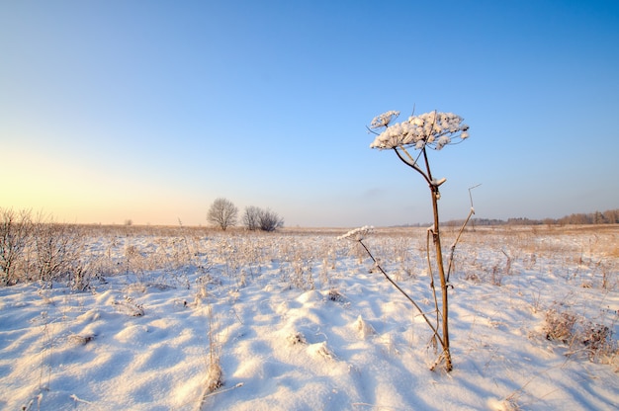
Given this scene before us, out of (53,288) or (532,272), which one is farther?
(532,272)

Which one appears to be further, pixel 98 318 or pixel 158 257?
pixel 158 257

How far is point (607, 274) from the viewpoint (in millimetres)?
6430

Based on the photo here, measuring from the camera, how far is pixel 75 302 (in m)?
3.82

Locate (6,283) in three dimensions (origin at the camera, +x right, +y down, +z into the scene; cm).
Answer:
(-515, 132, 452)

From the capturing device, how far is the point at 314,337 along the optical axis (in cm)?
309

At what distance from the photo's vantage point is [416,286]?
210 inches

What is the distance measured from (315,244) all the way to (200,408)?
11251mm

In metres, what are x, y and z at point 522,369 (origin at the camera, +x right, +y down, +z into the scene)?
(2.10, 1.62, 2.62)

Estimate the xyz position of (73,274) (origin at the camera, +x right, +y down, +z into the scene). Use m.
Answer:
(-4.38, 1.28, 4.94)

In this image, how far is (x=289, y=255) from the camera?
8.72 meters

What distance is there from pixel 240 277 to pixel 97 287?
248 centimetres

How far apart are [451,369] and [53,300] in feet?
16.8

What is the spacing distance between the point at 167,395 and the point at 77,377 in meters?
0.81

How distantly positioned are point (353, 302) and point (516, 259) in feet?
25.0

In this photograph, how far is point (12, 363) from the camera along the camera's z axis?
2.31 m

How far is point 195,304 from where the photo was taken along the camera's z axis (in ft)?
13.0

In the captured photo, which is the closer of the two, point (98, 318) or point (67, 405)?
point (67, 405)

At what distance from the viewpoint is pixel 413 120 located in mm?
2074

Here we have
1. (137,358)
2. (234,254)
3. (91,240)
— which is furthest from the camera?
(91,240)

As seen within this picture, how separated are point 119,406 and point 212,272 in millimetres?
4398

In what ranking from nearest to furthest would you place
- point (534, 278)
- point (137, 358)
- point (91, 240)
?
point (137, 358) → point (534, 278) → point (91, 240)

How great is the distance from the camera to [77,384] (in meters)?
2.10
